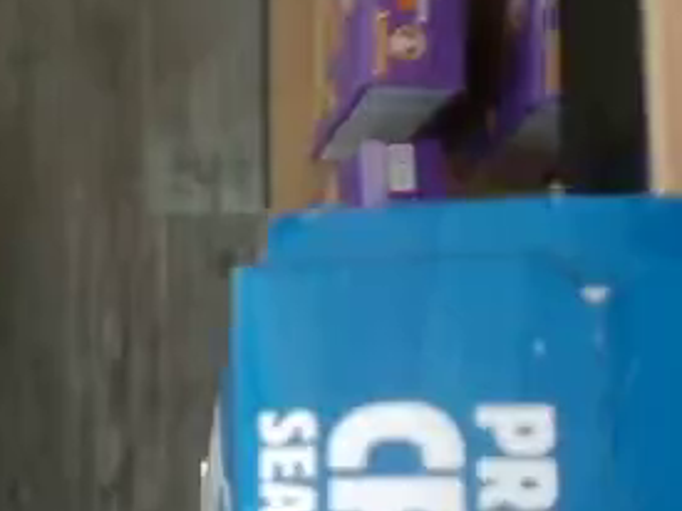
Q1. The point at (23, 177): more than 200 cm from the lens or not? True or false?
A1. False

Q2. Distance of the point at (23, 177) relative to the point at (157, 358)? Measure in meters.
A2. About 0.158 m

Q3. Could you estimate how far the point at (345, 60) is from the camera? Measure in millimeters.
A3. About 871 mm

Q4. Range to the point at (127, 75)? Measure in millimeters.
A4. About 1063 mm

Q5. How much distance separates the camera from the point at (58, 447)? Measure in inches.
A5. About 39.7 in

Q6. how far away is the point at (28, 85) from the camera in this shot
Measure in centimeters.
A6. About 104.8 cm

